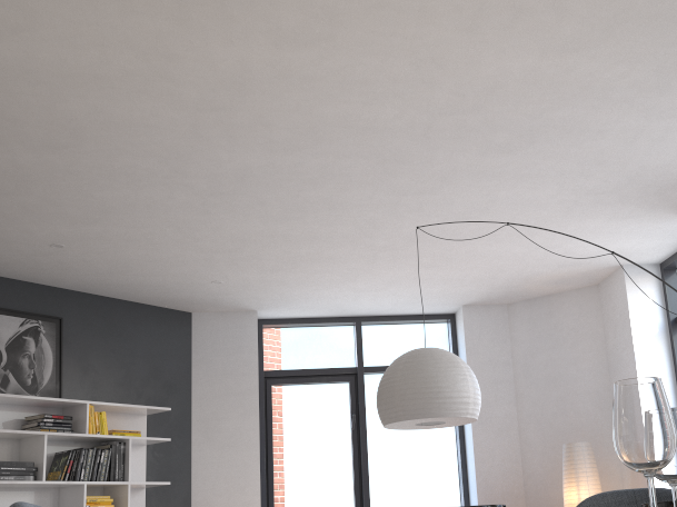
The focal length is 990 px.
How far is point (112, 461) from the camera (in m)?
7.68
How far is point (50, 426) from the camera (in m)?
7.37
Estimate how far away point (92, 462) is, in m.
7.50
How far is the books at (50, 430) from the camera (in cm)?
735.4
